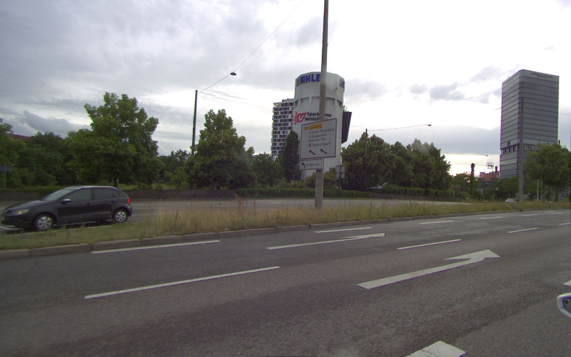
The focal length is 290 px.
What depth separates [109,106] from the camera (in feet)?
89.8

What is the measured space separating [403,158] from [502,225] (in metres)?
48.4

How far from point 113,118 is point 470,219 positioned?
91.4 ft

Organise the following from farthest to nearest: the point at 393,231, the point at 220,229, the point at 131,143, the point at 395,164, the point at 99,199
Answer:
the point at 395,164 > the point at 131,143 > the point at 99,199 > the point at 393,231 > the point at 220,229

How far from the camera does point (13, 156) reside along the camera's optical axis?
2536 cm

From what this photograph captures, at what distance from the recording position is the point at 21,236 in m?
7.03

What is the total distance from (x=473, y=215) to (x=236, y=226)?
13.2m

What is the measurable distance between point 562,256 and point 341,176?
37324 mm

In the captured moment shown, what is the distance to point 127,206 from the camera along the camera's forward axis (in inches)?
472

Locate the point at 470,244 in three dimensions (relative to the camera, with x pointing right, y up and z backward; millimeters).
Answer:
(4683, -1567, -7493)

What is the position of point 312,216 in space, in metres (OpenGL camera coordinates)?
(0.99, -1.40, -11.93)

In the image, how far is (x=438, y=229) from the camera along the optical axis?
33.6 ft

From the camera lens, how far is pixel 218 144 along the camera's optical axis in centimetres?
3226

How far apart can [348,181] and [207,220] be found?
38.8m

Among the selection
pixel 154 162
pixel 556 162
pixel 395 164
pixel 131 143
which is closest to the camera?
pixel 131 143

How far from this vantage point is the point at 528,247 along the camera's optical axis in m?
7.16

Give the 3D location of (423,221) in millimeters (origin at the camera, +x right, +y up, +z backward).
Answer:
(5914, -1708, -12765)

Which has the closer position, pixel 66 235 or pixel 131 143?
pixel 66 235

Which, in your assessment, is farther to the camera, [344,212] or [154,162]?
[154,162]

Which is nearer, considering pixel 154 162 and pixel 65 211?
pixel 65 211

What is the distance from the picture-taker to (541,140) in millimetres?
41325

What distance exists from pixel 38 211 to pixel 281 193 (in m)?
27.4

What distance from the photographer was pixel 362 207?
14.4 metres
